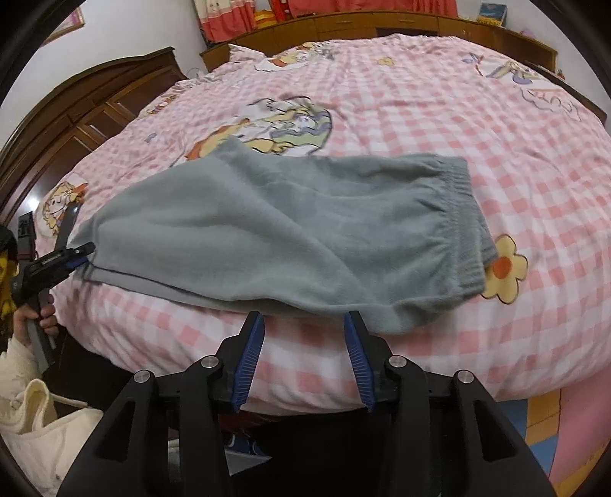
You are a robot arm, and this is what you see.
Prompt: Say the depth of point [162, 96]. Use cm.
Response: Approximately 83.0 centimeters.

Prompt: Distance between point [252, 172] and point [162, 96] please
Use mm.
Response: It comes to 1161 millimeters.

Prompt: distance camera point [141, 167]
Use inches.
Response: 17.1 inches from the camera.

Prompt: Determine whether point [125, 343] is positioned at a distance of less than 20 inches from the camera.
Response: yes

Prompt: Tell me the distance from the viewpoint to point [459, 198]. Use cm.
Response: Roughly 14.5 centimeters from the viewpoint.

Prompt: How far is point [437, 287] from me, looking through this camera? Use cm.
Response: It's roughly 12.4 centimeters from the lens.

